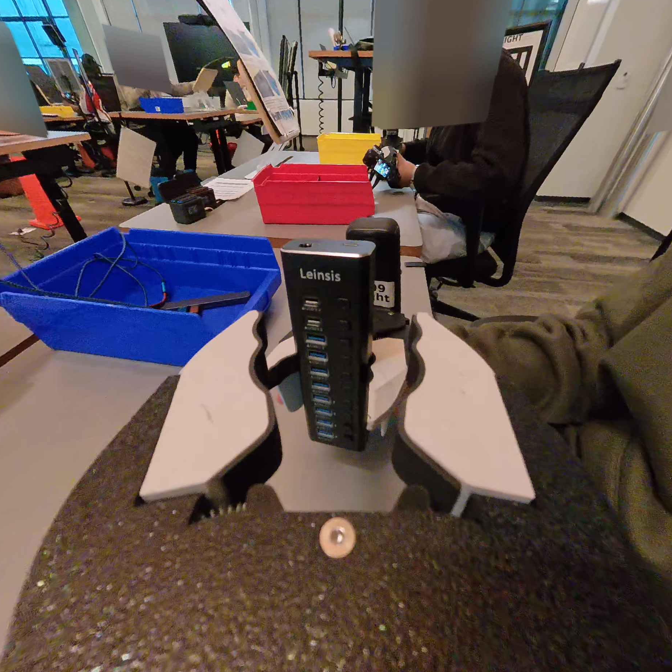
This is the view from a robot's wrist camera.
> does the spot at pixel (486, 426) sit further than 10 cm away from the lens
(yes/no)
No
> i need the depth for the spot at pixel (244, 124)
Around 359.7 cm.
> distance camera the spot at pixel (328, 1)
The depth is 459.9 cm.
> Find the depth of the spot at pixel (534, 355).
It's roughly 31.5 cm from the lens.
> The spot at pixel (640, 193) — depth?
It's roughly 272.3 cm from the lens.
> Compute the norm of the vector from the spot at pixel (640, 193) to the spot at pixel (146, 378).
413.7 cm
